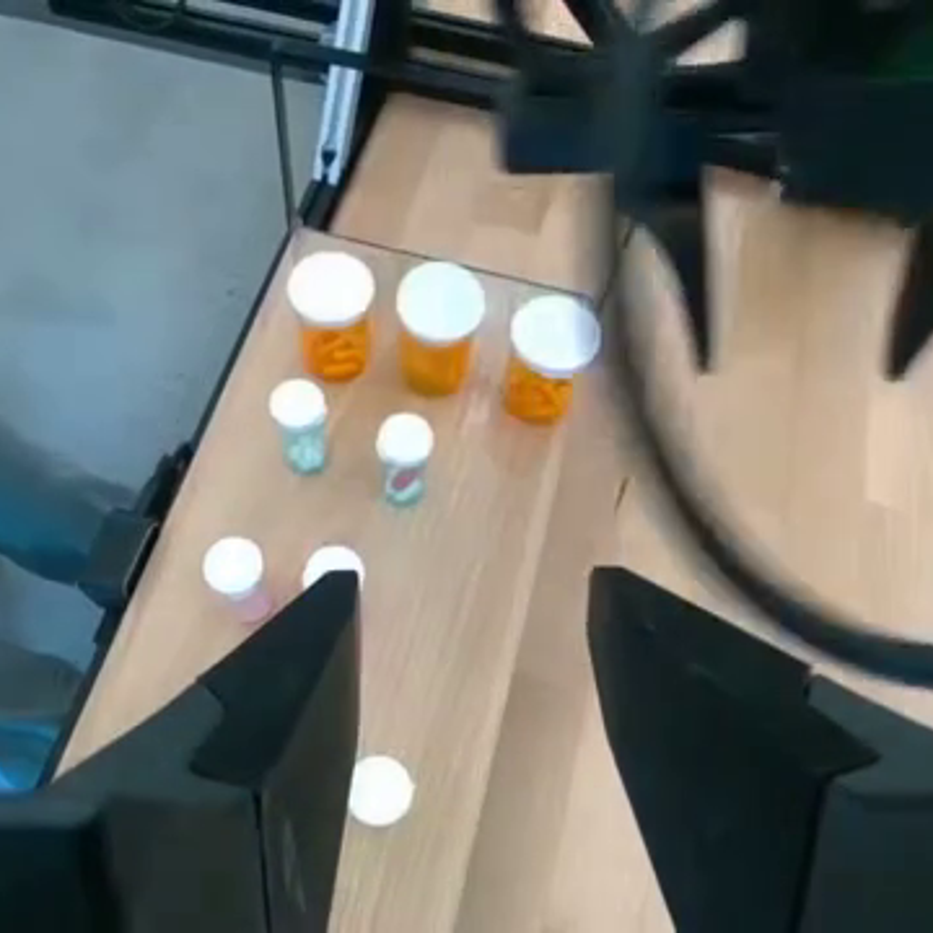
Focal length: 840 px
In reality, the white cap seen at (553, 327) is 45 millimeters wide.
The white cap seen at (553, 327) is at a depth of 430 millimeters.
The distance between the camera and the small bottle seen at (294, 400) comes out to 414 millimeters.
